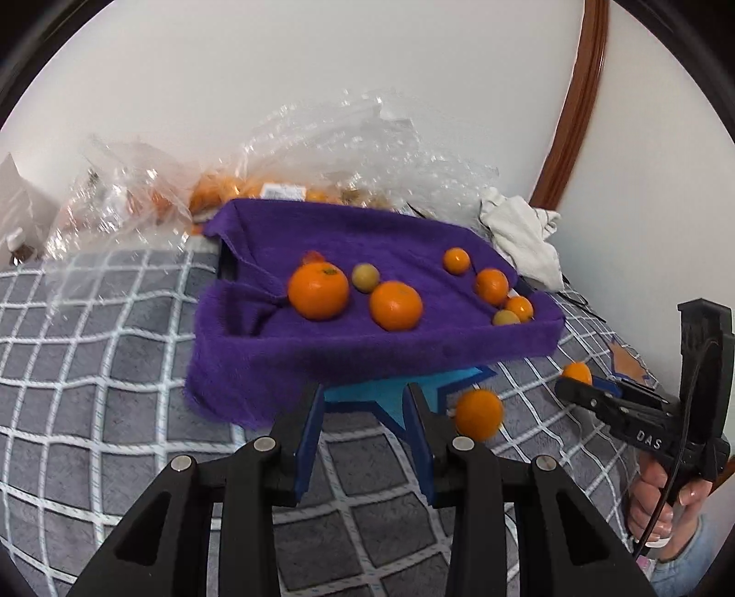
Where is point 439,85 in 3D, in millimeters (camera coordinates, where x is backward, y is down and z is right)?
(-364, -420, 137)

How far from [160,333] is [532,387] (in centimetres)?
29.6

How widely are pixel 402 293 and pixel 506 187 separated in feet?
1.87

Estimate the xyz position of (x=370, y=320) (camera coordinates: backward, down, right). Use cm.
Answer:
(-21.4, 0.1, 0.5)

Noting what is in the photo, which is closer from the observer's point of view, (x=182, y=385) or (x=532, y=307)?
(x=182, y=385)

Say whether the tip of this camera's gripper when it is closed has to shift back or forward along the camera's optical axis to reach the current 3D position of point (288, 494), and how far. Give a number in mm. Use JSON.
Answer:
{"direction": "back", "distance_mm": 68}

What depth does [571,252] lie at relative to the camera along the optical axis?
0.56 m

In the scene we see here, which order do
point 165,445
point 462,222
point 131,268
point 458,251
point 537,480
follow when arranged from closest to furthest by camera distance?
point 537,480 < point 165,445 < point 131,268 < point 458,251 < point 462,222

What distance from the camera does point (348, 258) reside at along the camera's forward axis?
0.918 feet

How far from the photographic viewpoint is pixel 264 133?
0.31m

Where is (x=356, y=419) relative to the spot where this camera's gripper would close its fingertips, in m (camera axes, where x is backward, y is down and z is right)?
(-0.024, 0.023, -0.004)

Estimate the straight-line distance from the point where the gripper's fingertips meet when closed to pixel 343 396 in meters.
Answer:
0.04

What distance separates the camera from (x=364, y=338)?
0.507ft

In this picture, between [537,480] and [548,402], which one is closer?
[537,480]

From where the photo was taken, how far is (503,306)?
0.907ft

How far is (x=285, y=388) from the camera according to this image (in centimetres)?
13.8

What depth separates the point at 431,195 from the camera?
0.44 metres

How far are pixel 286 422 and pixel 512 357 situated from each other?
218mm

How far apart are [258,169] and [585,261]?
28.25 inches

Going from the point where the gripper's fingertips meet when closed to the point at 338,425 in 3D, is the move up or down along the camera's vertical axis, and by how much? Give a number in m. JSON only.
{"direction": "down", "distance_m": 0.024}

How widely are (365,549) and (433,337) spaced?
127 mm

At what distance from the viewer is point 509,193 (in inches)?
23.04

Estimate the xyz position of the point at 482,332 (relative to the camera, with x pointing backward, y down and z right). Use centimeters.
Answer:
(-19.4, 0.9, 8.7)

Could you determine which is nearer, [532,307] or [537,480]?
[537,480]

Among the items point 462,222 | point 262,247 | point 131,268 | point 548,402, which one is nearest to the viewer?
point 131,268

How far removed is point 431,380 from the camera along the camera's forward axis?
0.19m

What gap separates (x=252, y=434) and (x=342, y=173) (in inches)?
14.83
